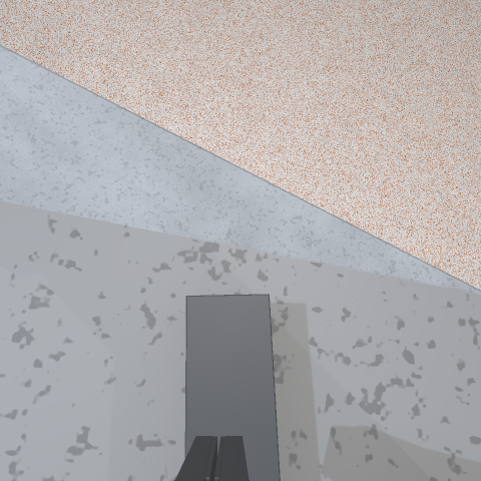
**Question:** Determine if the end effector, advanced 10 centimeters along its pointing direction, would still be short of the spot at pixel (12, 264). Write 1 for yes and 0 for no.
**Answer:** 0

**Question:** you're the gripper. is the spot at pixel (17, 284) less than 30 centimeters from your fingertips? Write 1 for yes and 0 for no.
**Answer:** 1

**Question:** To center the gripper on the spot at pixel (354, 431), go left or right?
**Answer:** Right!

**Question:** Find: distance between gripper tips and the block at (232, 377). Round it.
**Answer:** 4 centimeters, roughly.

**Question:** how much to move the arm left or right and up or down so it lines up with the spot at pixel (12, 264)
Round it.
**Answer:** Move 10 centimeters to the left and 6 centimeters up.

